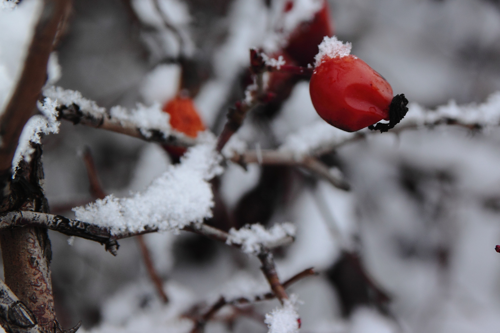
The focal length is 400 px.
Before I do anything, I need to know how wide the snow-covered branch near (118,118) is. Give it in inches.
About 0.2 inches.

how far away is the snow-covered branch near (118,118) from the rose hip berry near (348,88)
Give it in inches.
About 1.8 inches.

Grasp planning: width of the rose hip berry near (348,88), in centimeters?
About 1.2 centimeters.

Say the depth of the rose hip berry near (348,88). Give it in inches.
About 2.7 inches.

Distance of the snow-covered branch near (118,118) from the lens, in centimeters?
About 8.3 centimeters.

